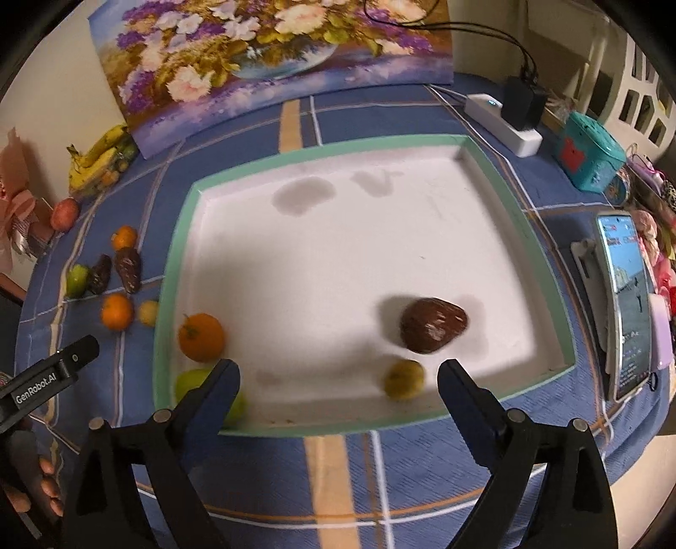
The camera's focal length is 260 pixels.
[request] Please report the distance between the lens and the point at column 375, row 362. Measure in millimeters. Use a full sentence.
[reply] The distance from the camera to the point at column 375, row 362 comes out to 163 millimetres.
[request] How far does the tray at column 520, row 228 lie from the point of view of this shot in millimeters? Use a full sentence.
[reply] Seen from the camera, the tray at column 520, row 228 lies at a depth of 167 millimetres.
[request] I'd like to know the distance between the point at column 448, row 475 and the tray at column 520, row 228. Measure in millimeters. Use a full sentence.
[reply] In the real scene, the point at column 448, row 475 and the tray at column 520, row 228 are separated by 191 millimetres, point to point.
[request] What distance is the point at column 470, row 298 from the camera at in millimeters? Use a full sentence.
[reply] The point at column 470, row 298 appears at a camera distance of 170 millimetres.
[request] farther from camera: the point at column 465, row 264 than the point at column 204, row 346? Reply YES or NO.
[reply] YES
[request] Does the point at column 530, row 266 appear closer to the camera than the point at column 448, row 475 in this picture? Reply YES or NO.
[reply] NO
